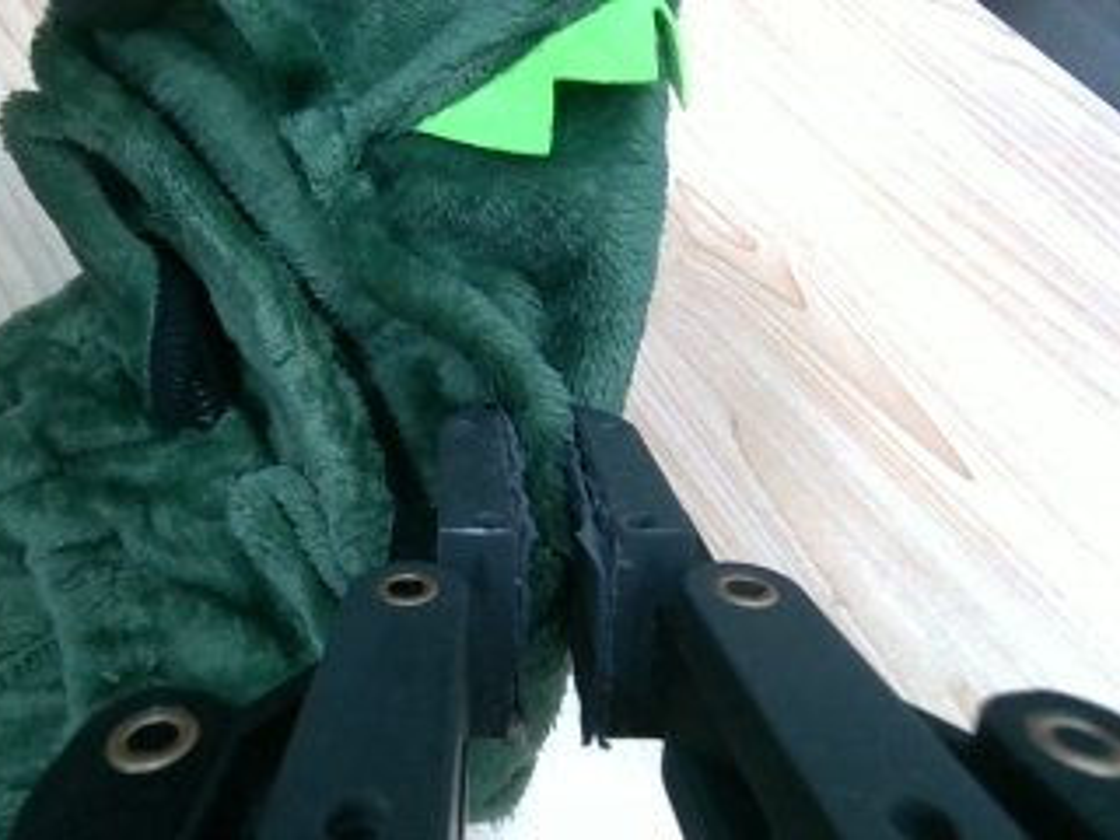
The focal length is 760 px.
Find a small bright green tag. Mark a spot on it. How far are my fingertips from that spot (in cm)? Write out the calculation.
Where the fingertips would meet: at (528, 463), depth ~ 11.2 cm
Small bright green tag: at (600, 50), depth ~ 9.3 cm
Forward = object depth - fingertip depth = 9.3 - 11.2 = -1.9 cm
Right of the fingertips ~ 0.7 cm
Down from the fingertips ~ -5.2 cm
Straight-line distance = sqrt(forward**2 + right**2 + down**2) = sqrt((-1.9)**2 + 0.7**2 + (-5.2)**2) = 5.6 cm
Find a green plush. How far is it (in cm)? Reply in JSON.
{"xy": [43, 544], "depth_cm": 16.0}
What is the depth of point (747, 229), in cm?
25.7
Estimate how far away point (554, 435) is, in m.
0.091
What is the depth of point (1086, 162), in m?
0.292
